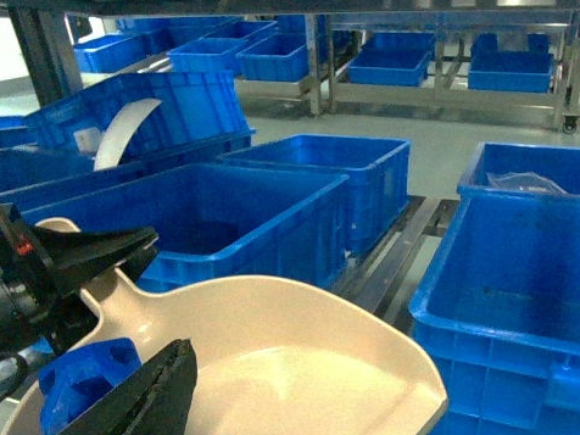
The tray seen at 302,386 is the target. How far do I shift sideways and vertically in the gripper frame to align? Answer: Left by 4.0 cm, down by 16.7 cm.
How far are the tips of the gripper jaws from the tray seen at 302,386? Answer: 23.1 cm.
